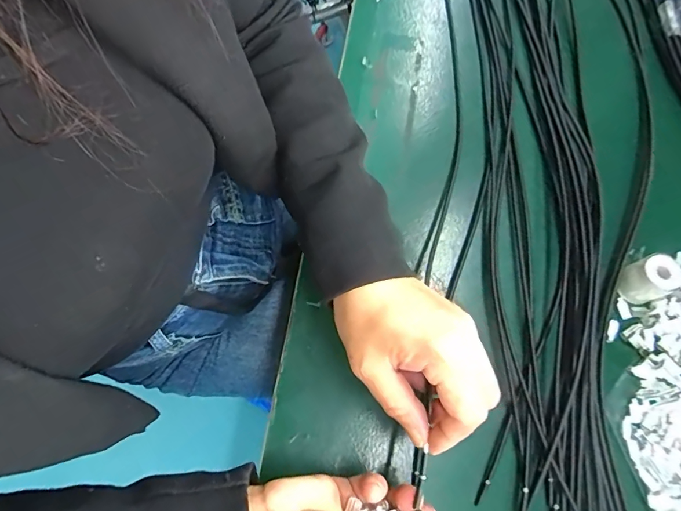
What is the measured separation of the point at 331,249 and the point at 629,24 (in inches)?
16.82

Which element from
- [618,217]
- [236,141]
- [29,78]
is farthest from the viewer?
[618,217]

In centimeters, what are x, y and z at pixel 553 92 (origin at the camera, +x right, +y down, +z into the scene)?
(19.9, -15.3, 42.5)

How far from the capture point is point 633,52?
451 millimetres

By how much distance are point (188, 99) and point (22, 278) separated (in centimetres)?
10.6

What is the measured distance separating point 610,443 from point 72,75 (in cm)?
39.5

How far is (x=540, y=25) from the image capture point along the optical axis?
0.449 meters

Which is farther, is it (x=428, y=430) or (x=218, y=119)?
(x=428, y=430)

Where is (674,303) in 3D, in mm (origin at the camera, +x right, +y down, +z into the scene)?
(264, 39, 357)

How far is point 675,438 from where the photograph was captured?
0.322 meters

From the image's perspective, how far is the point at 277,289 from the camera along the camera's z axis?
1.553 ft

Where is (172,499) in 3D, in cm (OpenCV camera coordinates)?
(-9.5, 13.7, 23.4)

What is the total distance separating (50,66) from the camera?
155 mm

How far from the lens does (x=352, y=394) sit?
0.331 m

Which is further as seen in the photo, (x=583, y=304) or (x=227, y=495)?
(x=583, y=304)

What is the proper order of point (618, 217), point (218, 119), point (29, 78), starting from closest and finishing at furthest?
1. point (29, 78)
2. point (218, 119)
3. point (618, 217)

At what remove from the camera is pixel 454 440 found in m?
0.244

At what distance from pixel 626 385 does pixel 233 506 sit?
0.300 meters

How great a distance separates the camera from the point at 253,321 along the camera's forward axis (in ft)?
1.488

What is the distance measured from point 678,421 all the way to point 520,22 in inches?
15.00

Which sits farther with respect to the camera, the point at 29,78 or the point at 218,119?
the point at 218,119

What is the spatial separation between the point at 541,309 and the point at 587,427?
0.298ft

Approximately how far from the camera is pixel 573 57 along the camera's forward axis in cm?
44.1
